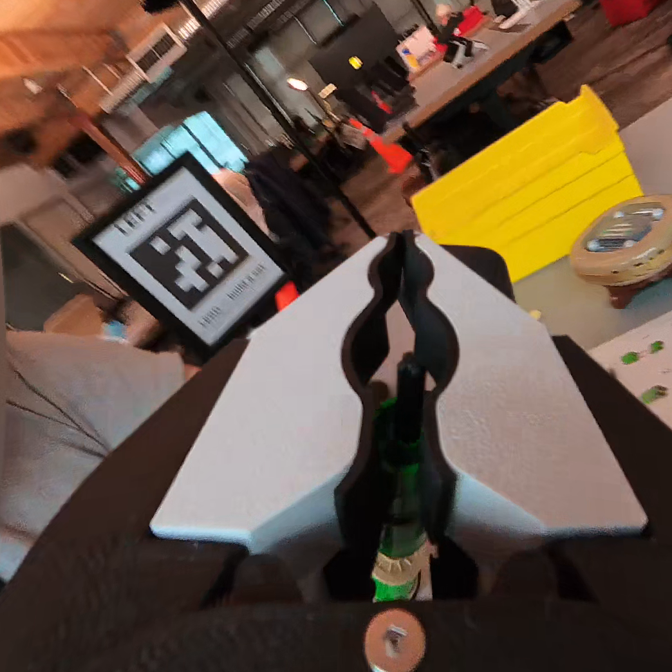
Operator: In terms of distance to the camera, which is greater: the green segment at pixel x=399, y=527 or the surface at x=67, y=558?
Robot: The green segment at pixel x=399, y=527 lies farther out.
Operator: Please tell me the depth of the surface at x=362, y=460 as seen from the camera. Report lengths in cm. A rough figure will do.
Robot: The camera is 8 centimetres from the surface at x=362, y=460.
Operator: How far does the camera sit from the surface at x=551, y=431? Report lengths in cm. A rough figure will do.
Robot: Around 8 centimetres.
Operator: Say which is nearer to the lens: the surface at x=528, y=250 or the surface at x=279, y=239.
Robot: the surface at x=528, y=250
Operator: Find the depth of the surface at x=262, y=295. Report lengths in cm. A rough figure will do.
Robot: Roughly 104 centimetres from the viewpoint.
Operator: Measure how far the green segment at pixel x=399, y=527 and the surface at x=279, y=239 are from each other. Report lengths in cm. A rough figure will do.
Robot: Around 345 centimetres.
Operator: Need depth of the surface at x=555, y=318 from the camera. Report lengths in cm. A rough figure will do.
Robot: 47 centimetres.
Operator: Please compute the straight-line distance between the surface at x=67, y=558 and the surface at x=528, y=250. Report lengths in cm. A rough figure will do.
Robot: ~54 centimetres
